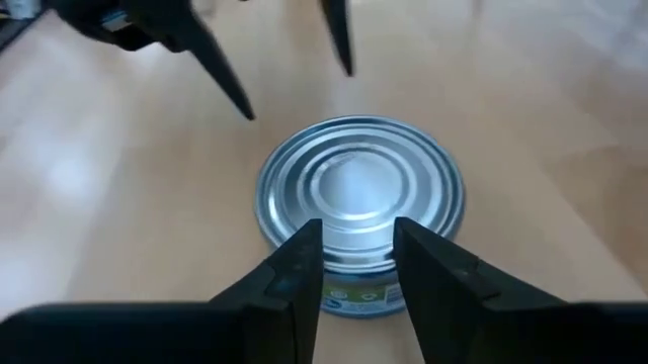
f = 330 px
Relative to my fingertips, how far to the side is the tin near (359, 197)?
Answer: 3mm right.
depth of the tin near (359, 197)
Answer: 131mm.
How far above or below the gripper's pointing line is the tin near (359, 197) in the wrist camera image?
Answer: 4mm up.
